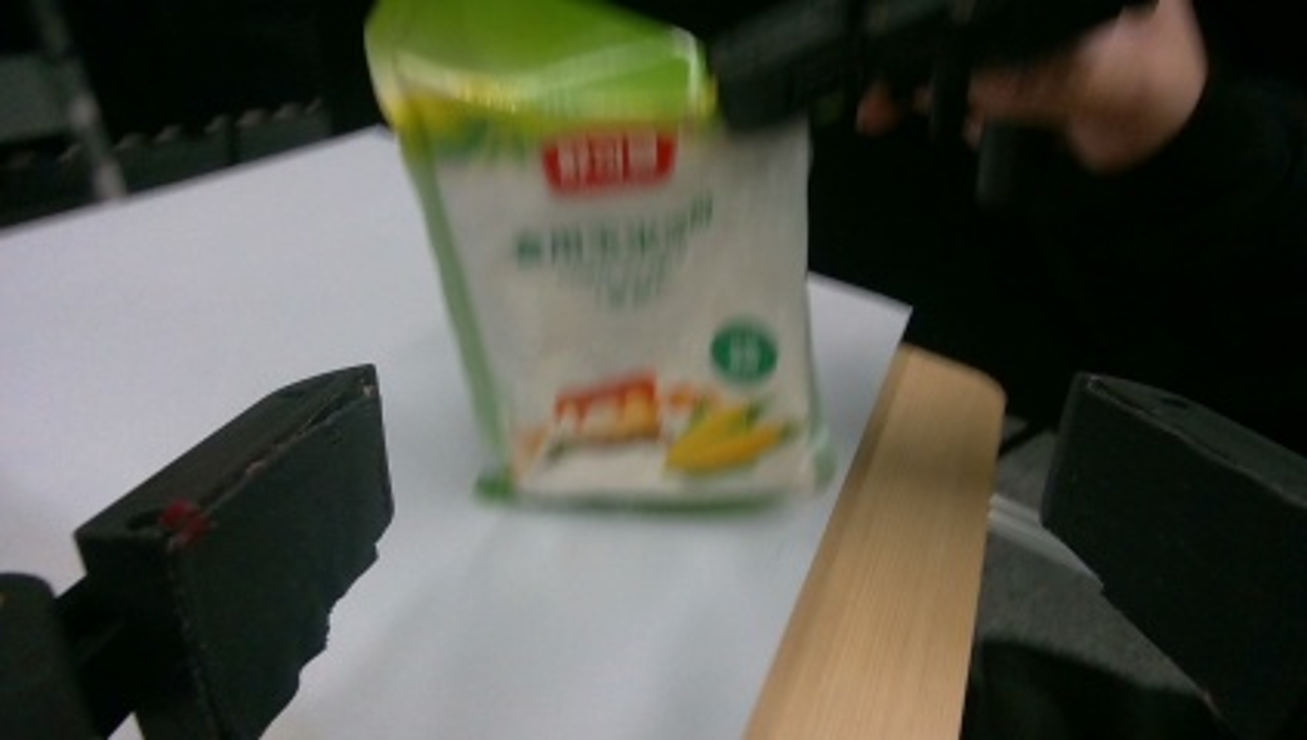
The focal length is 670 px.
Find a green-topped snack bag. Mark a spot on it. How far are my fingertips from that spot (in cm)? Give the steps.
Where the fingertips would meet: pixel (714, 408), depth ≈ 11.2 cm
Green-topped snack bag: pixel (618, 214), depth ≈ 21.7 cm
Forward = object depth − fingertip depth = 21.7 − 11.2 = 10.5 cm
Right of the fingertips ≈ -2.1 cm
Down from the fingertips ≈ -5.7 cm
Total distance = √(forward² + right² + down²) = √(10.5² + (-2.1)² + (-5.7)²) = 12.1 cm
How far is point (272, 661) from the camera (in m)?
0.06
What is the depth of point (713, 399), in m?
0.26
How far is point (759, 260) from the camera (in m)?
0.23
